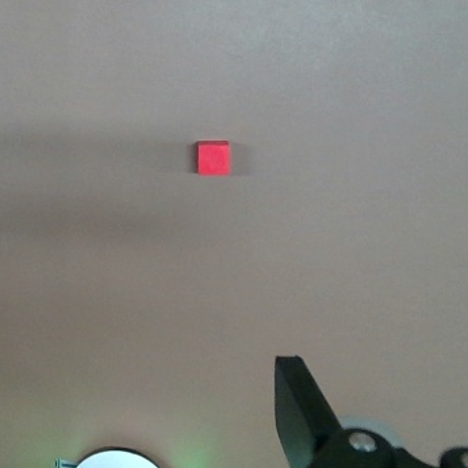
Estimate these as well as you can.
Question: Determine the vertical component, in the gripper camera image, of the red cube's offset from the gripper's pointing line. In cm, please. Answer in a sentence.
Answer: Moving 3.4 cm up aligns it.

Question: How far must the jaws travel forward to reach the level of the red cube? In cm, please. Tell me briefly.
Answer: About 43.8 cm, forward only.

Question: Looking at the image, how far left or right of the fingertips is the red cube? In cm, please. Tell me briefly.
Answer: Should be 8.1 cm to the right.

